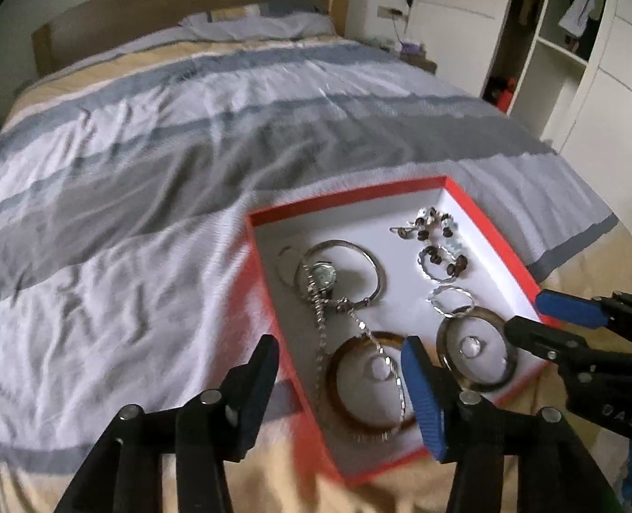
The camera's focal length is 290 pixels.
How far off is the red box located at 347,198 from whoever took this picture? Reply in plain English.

The red box located at 347,198 has a depth from the camera of 24.9 cm.

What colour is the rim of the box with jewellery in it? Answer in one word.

Red

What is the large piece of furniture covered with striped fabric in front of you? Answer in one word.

Bed

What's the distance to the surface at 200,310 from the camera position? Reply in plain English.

Measured from the camera, the surface at 200,310 is 20.5 cm away.

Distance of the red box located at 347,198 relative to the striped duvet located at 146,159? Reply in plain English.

The distance separating the striped duvet located at 146,159 and the red box located at 347,198 is roughly 29.0 cm.

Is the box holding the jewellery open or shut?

Open

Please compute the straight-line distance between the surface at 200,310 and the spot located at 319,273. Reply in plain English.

distance from the surface at 200,310 to the spot located at 319,273 is roughly 10.0 cm

